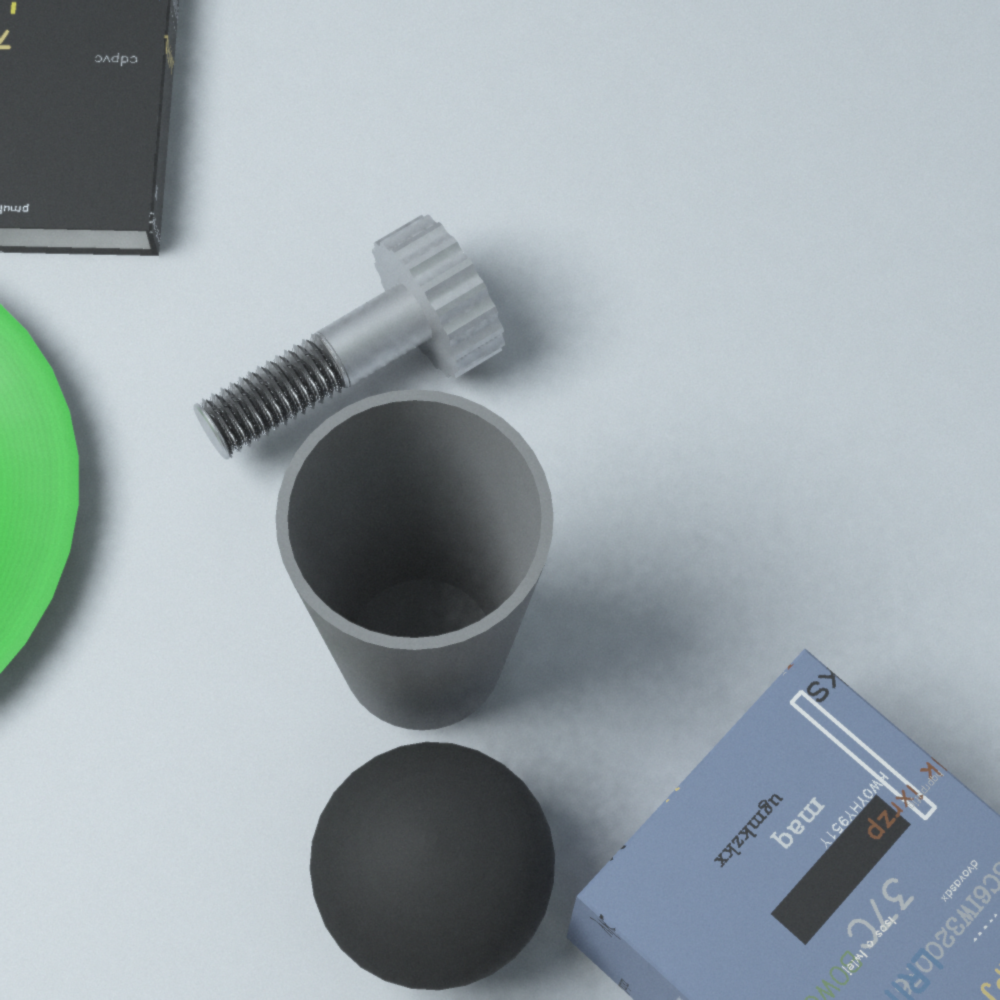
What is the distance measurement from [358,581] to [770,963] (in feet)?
0.539

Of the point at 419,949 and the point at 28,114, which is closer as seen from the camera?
the point at 419,949

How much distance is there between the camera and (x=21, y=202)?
27.13 inches

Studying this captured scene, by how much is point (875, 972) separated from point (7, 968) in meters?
0.242

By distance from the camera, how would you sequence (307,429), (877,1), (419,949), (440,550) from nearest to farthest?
(419,949)
(440,550)
(307,429)
(877,1)

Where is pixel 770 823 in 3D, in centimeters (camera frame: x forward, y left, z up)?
(57.6, -7.1, -8.5)

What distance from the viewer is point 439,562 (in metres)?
0.649

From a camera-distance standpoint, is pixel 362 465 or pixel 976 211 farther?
pixel 976 211

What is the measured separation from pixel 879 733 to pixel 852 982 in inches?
2.61

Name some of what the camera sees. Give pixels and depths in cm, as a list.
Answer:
- bolt (369,337): 65.7 cm

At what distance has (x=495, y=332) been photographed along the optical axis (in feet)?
2.165

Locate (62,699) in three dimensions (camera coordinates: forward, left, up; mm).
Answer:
(650, 129, -59)

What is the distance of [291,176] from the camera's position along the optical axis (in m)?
0.714

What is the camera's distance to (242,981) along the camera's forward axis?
2.039 ft

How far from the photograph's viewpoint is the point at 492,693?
2.142 ft

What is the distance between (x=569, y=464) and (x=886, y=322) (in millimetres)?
112

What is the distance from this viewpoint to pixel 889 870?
572 mm

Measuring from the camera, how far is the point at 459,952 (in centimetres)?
57.4
